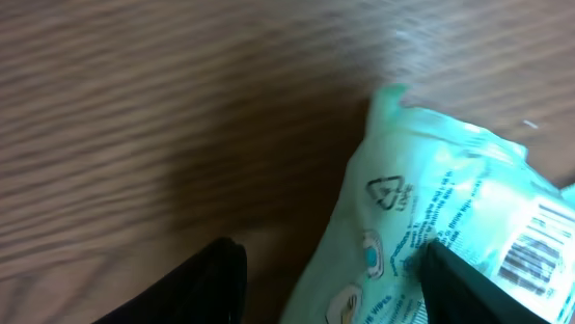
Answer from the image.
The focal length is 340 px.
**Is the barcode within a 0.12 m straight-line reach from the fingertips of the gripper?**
yes

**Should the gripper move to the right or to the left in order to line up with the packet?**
right

